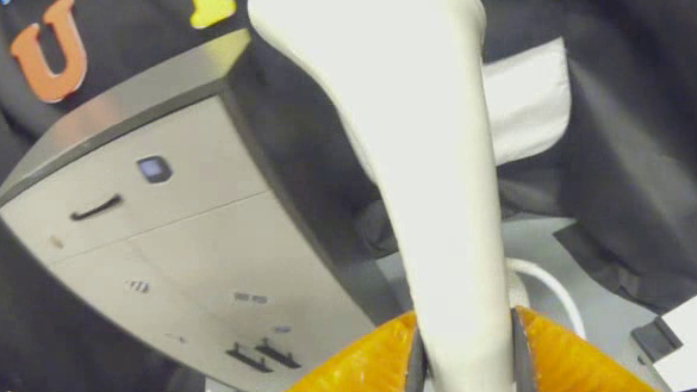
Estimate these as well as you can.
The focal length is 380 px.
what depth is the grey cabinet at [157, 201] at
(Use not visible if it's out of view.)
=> 45.0 centimeters.
